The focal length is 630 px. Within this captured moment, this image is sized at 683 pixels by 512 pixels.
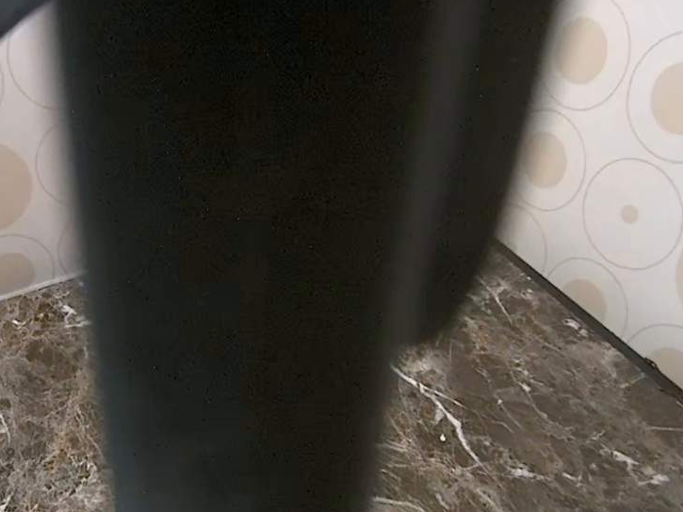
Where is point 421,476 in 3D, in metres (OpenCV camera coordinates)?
(0.064, 0.176, 0.536)

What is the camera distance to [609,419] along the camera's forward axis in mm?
608

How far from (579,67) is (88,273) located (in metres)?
0.72

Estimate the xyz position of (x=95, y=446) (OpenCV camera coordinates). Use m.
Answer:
(-0.218, 0.158, 0.519)

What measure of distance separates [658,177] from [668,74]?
0.09m

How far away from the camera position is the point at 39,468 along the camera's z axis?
49.5cm

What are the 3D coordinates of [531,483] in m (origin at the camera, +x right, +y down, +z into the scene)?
(0.153, 0.180, 0.545)

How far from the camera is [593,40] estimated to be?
684 mm

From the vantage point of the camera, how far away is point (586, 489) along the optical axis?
1.795 ft

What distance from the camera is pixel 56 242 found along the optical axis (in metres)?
0.71

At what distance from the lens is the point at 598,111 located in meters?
0.70

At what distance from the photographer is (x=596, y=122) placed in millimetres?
702

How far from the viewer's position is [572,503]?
53.5 cm

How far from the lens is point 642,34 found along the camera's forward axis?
2.112 feet
